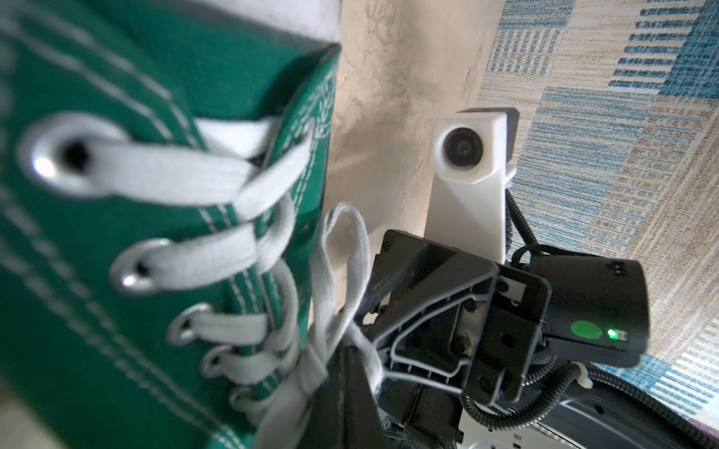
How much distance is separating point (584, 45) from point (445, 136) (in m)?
0.49

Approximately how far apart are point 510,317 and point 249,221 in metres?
0.15

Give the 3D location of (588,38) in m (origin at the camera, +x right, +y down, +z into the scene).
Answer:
(0.400, -0.272, 0.412)

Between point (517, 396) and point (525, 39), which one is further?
point (525, 39)

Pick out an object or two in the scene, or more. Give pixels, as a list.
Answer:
- whitish lace [311,365]

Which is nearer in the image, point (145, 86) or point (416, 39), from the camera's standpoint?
point (145, 86)

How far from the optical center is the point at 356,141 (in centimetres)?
15.4

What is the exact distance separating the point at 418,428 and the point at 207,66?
441mm

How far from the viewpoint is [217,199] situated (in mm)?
42

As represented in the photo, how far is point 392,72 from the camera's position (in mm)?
166

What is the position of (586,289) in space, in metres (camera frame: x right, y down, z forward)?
(0.154, 0.044, 0.160)

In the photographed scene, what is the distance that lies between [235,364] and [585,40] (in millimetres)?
630

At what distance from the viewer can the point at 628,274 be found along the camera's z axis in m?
0.16

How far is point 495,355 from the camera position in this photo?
0.14m

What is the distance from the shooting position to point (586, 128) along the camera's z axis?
0.44m

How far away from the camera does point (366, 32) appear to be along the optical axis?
0.13m

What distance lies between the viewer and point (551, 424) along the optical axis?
0.22m

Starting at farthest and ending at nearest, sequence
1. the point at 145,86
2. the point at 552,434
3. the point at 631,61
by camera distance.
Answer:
the point at 631,61, the point at 552,434, the point at 145,86
